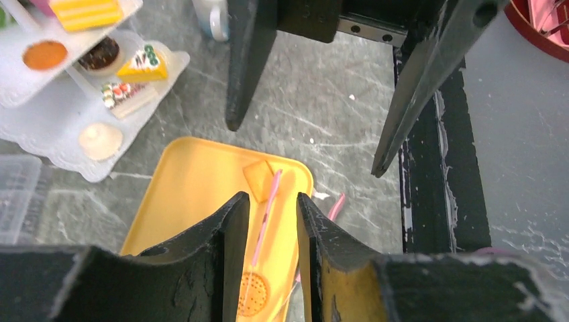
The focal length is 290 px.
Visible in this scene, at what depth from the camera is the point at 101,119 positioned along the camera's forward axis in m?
0.443

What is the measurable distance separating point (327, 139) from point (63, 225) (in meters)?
0.390

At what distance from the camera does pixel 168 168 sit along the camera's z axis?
42.0cm

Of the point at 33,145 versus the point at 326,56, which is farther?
the point at 326,56

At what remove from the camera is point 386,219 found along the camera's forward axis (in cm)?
40.4

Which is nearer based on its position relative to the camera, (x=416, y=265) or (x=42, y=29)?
(x=416, y=265)

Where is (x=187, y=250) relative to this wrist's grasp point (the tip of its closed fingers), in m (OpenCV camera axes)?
(-0.019, 0.005, -0.074)

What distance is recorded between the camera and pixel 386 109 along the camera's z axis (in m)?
0.472

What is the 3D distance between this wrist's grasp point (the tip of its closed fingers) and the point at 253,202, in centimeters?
26.1

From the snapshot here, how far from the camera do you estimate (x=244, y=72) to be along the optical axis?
14.1 cm

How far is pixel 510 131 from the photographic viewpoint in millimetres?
459

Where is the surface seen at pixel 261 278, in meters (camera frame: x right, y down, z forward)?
(-0.029, 0.147, 0.368)

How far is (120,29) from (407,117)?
569 millimetres

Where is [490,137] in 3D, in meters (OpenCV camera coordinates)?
(0.326, -0.041, 0.454)

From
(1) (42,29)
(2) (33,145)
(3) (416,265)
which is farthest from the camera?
(2) (33,145)

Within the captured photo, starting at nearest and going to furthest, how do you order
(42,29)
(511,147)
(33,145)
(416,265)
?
(416,265), (42,29), (33,145), (511,147)

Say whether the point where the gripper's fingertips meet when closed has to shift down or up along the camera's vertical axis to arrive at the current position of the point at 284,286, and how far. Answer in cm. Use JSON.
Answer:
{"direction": "down", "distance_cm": 13.9}

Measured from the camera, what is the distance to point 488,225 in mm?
400

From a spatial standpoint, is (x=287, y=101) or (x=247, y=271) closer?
(x=247, y=271)

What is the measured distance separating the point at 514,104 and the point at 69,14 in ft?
2.148

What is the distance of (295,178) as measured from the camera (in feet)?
1.378

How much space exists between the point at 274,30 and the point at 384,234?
1.060 ft

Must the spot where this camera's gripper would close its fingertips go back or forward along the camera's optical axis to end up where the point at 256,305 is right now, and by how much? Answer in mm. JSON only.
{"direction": "forward", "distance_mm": 202}

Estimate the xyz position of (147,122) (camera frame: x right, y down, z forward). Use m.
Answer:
(-0.213, -0.063, 0.451)

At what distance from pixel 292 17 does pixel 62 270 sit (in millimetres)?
168

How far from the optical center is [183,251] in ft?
0.243

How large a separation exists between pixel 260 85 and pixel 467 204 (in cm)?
36.2
